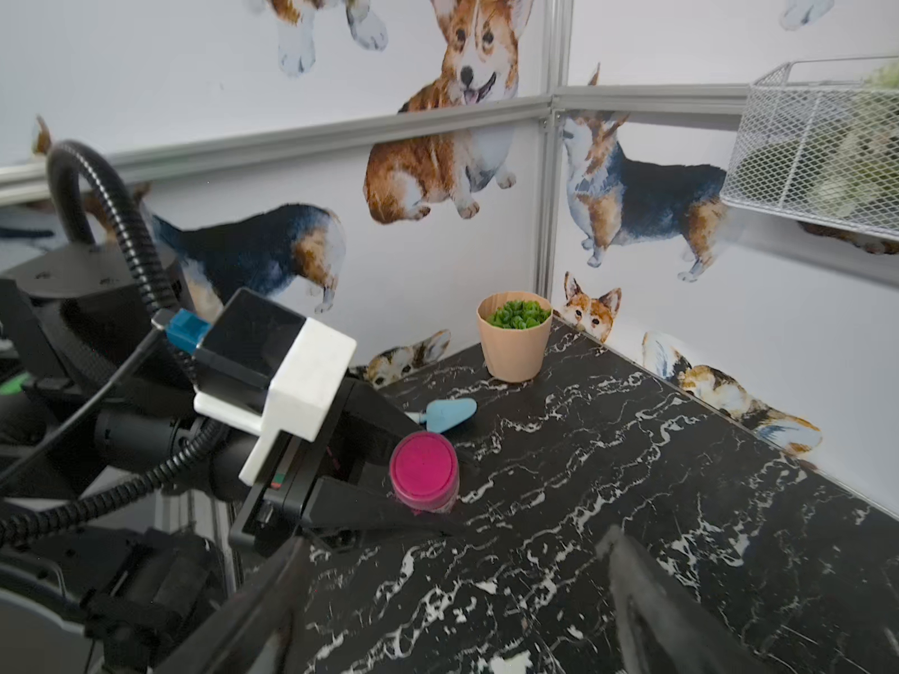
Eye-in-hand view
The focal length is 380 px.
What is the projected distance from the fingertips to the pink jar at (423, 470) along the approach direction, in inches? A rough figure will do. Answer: The pink jar at (423, 470): 3 inches.
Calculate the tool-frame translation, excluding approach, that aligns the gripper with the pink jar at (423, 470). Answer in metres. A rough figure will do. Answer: It's 0.02 metres to the left and 0.04 metres down.
